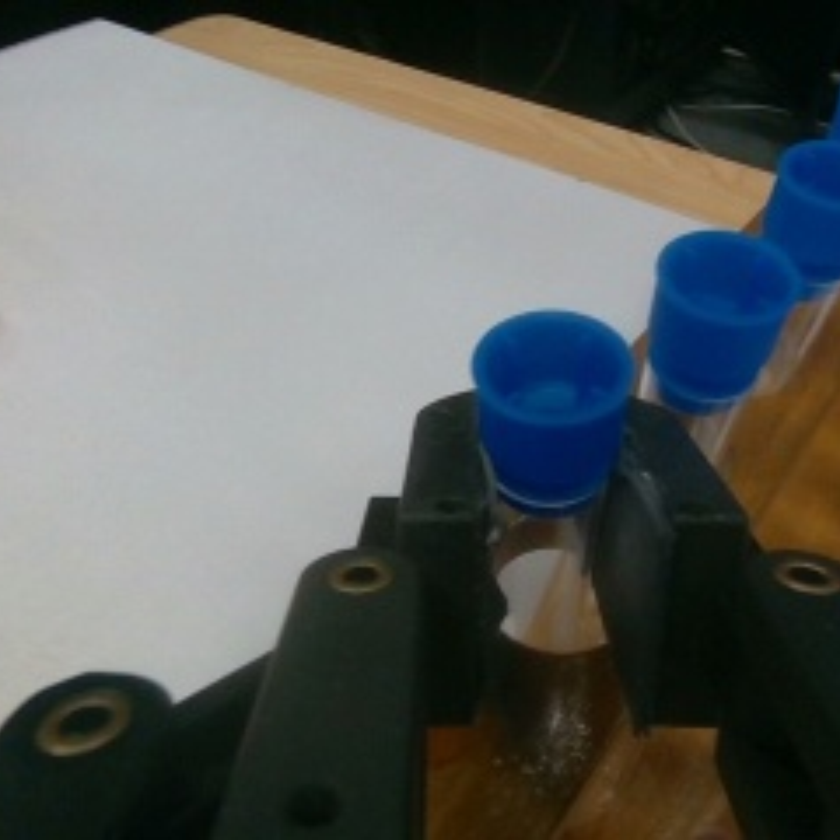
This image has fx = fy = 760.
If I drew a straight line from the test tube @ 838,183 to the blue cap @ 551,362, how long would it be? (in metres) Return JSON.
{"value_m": 0.058}
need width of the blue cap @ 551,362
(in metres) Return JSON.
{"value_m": 0.014}
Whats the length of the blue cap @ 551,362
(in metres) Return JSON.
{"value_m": 0.022}
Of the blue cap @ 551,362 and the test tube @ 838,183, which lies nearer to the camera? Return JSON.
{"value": "blue cap"}
